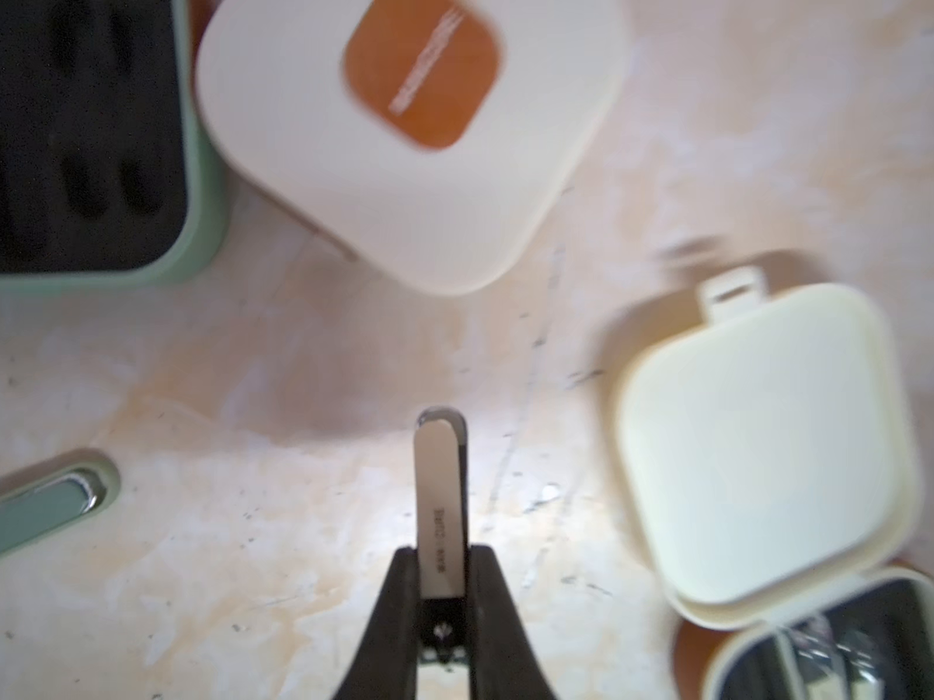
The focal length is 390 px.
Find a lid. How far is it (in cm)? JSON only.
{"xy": [763, 436], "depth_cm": 15.8}
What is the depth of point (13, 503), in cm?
13.0
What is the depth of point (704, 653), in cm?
15.2
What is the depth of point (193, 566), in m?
0.14
